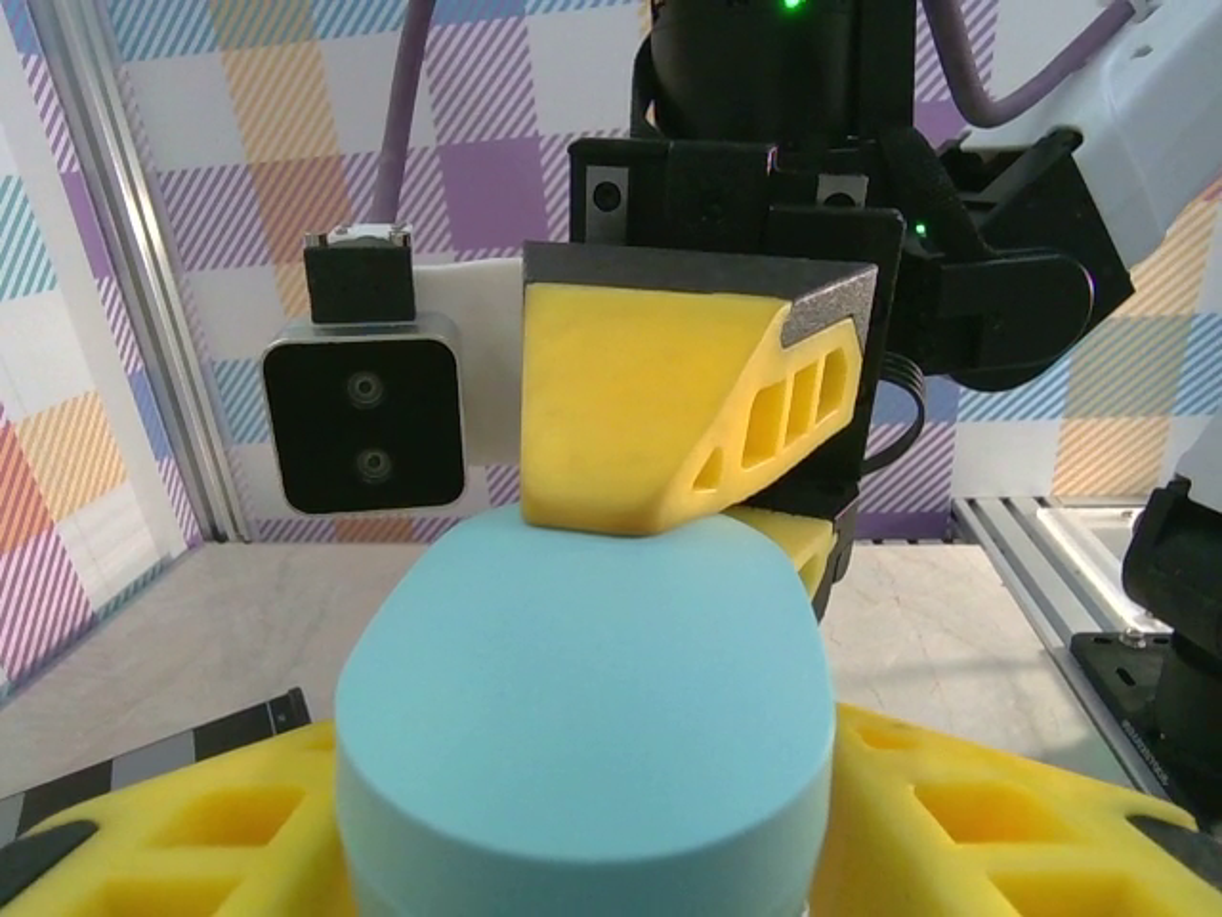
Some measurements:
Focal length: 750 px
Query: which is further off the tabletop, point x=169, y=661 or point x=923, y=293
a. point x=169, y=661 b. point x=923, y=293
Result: b. point x=923, y=293
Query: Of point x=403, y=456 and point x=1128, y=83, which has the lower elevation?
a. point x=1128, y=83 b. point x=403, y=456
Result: b. point x=403, y=456
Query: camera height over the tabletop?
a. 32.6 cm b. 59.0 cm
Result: a. 32.6 cm
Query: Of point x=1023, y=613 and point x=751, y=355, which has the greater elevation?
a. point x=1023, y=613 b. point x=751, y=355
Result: b. point x=751, y=355
